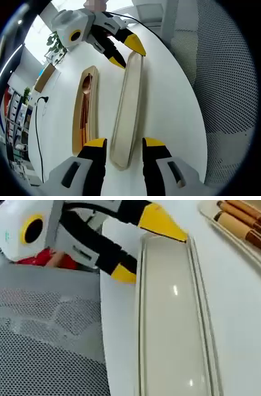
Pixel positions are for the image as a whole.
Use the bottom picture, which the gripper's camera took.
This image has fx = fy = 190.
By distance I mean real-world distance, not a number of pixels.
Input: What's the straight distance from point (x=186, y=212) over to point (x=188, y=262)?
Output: Approx. 0.104 meters.
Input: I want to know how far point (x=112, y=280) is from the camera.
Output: Approx. 0.311 meters.
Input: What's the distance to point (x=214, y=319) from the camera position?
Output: Approx. 0.140 meters.
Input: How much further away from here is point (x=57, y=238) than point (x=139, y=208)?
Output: Approx. 0.037 meters.
